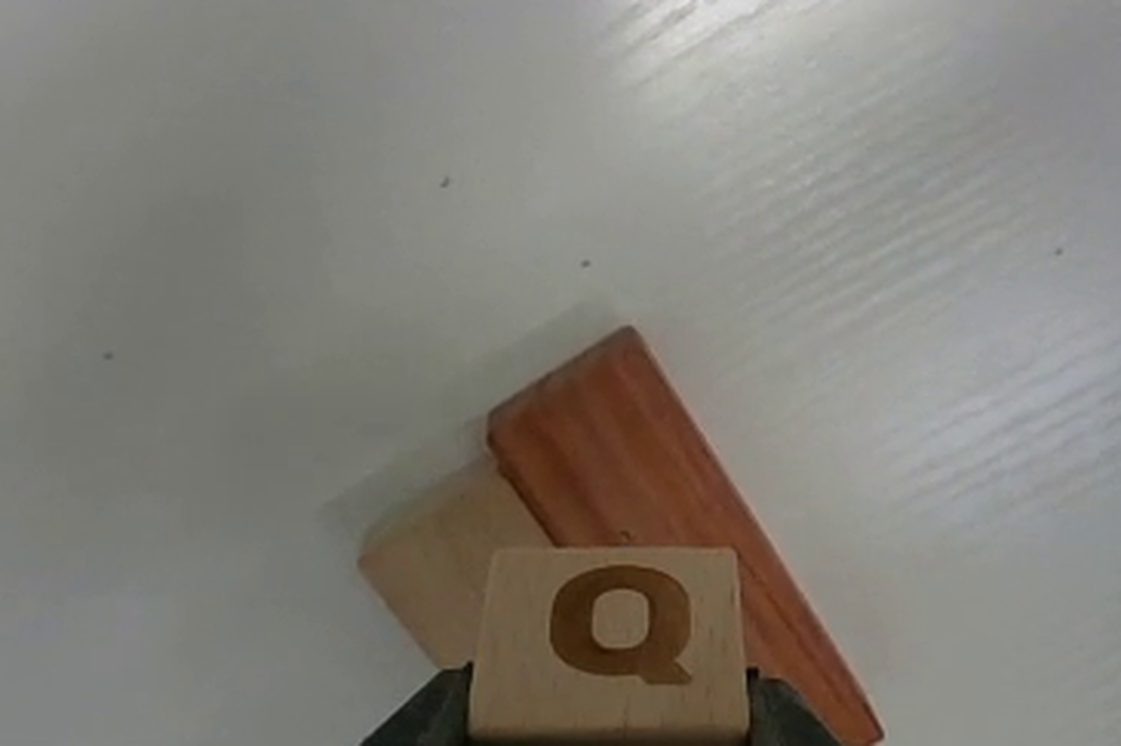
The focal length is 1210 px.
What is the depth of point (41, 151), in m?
0.181
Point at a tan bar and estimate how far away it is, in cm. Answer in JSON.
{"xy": [428, 563], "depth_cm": 20.0}
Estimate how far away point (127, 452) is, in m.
0.201
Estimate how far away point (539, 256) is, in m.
0.195
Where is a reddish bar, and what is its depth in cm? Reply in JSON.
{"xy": [652, 477], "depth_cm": 19.8}
